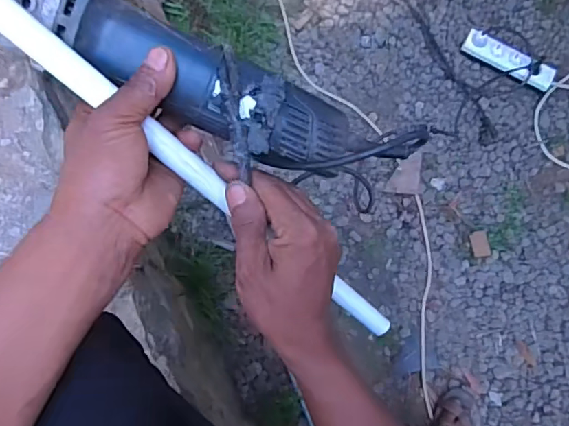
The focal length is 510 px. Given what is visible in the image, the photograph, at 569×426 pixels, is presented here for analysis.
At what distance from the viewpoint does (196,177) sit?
37.9cm

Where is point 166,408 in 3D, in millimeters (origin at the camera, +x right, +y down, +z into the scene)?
(-91, 156, 403)

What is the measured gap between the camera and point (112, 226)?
32.1 centimetres

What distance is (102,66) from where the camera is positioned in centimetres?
34.5

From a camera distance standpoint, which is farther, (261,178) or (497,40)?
(497,40)

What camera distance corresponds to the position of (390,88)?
4.201 feet

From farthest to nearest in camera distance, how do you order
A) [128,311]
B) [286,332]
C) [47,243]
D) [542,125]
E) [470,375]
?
[542,125]
[470,375]
[128,311]
[286,332]
[47,243]

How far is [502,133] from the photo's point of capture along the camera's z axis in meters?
1.262

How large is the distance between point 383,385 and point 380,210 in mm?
413

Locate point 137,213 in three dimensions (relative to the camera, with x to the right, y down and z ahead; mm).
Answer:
(-90, 2, 331)

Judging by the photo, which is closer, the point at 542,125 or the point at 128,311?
the point at 128,311

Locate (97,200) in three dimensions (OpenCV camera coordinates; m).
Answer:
(-0.108, -0.006, 0.314)

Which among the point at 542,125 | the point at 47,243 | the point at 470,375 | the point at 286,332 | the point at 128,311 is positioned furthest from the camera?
the point at 542,125

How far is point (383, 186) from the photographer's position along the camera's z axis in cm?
122.6

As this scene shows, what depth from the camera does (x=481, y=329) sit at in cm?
115.7

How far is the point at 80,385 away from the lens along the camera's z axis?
37.5 cm

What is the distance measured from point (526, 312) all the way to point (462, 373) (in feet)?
0.702

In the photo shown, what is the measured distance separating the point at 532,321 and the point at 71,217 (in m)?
1.133

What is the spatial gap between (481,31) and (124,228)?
116.5 centimetres

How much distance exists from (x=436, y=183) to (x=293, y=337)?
0.967 meters

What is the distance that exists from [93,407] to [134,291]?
1.248 feet

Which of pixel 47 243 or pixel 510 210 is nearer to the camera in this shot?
pixel 47 243

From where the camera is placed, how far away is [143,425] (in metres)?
0.390
